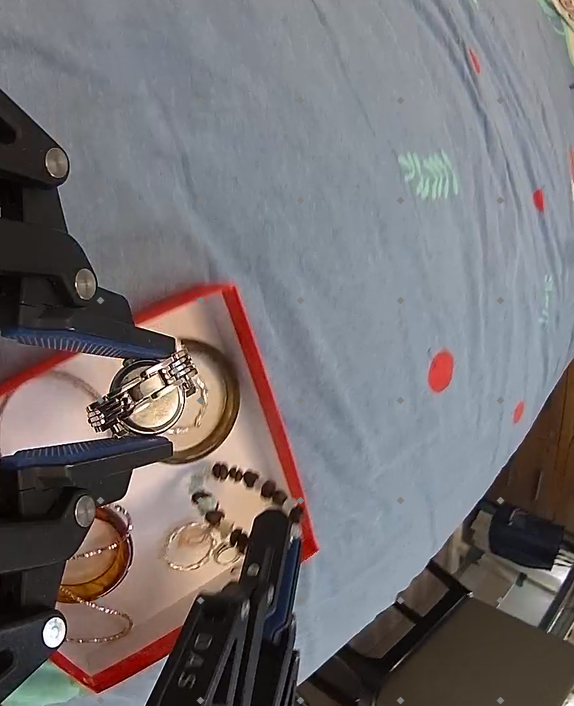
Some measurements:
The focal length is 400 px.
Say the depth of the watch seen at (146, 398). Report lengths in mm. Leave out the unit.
120
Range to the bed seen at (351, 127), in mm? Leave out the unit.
278
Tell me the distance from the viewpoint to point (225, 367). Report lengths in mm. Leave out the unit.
240
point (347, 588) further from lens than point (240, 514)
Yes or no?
Yes
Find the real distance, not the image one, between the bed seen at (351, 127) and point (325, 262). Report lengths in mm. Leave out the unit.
116
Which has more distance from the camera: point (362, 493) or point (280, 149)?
point (362, 493)
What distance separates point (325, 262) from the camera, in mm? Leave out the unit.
282
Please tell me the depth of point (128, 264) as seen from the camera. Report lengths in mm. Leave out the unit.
198
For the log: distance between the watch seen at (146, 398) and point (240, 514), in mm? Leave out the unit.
182
